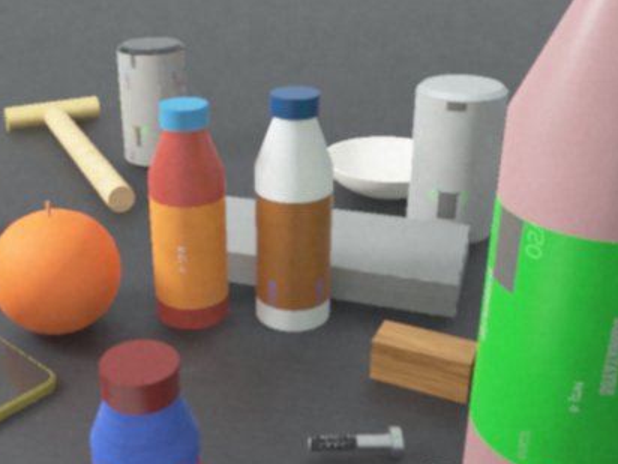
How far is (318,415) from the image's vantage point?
1.436ft

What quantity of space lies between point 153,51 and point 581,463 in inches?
21.19

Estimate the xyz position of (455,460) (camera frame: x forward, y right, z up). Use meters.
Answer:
(0.411, 0.073, -0.115)

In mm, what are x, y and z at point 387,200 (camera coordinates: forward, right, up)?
(717, 69, 29)

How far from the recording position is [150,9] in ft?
5.512

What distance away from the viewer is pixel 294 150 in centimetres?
46.8

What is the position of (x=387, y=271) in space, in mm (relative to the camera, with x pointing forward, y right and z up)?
(538, 52, -26)

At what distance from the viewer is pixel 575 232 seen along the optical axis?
0.299 metres

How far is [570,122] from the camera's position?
289 mm

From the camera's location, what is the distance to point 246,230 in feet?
1.941

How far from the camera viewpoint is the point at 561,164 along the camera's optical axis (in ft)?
0.963

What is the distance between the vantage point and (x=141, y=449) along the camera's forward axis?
0.930ft

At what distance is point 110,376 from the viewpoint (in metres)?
0.280
